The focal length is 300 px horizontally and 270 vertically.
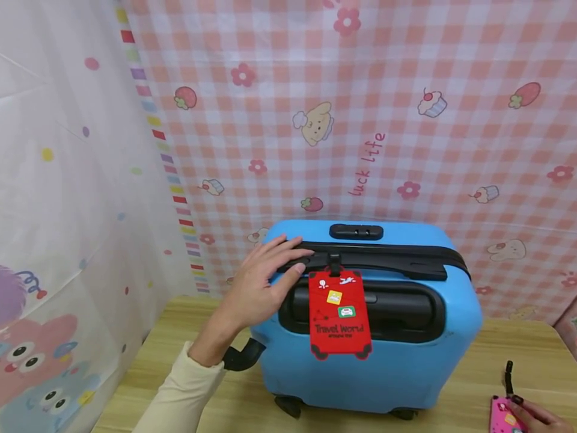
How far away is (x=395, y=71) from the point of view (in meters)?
0.436

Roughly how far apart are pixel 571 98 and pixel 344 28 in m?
0.336

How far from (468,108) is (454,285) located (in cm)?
29.1

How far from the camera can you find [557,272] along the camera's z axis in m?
0.609

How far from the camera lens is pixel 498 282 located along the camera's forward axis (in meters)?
0.667

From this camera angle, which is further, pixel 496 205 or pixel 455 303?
pixel 496 205

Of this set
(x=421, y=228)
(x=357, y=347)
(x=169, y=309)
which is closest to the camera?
(x=357, y=347)

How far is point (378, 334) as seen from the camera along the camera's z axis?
36.7cm

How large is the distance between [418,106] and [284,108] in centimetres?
20.8

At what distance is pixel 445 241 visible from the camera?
0.442 meters

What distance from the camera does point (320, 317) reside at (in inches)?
13.67

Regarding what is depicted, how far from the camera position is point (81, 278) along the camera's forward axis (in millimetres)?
506

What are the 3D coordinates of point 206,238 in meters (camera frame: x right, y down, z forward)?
(-0.190, 0.057, 0.700)

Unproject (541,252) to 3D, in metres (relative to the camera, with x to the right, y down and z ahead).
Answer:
(0.501, 0.080, 0.584)

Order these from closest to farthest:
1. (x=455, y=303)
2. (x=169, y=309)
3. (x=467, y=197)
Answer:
1. (x=455, y=303)
2. (x=467, y=197)
3. (x=169, y=309)

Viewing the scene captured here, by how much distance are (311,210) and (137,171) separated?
14.31 inches

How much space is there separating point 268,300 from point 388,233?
0.226 metres

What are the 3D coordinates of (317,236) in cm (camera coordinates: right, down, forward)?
(4.6, 3.4, 46.6)

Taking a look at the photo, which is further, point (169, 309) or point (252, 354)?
point (169, 309)

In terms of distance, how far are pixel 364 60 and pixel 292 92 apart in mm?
112

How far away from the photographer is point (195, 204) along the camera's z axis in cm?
63.9

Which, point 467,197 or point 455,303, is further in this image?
point 467,197

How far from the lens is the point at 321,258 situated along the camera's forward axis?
0.403 m
